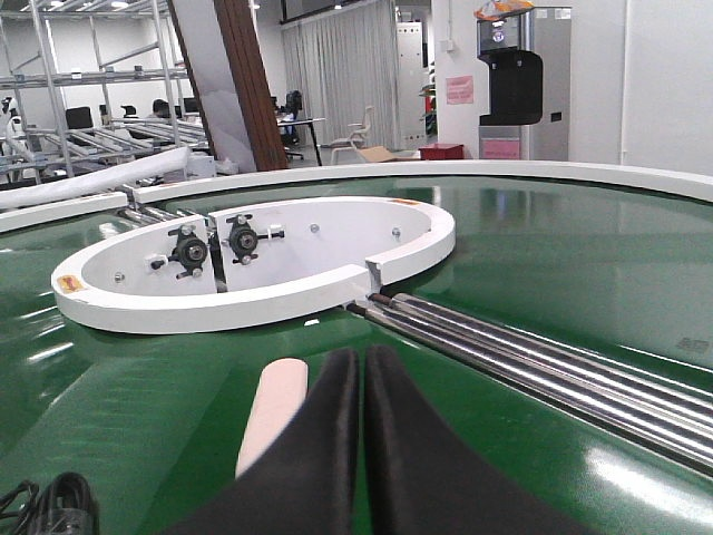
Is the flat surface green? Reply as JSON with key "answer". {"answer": "yes"}
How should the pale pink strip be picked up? Grip it gently across its narrow width near the middle, then lift straight up.
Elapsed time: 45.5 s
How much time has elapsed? 45.5 seconds
By what amount is the spot at (627,76) deeper than the point @ (272,417)? Tell me briefly. 111.4 in behind.
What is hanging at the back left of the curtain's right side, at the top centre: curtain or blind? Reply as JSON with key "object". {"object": "curtain"}
dist the point @ (272,417) to the spot at (91,331)? Tell me briefly. About 16.0 in apart.
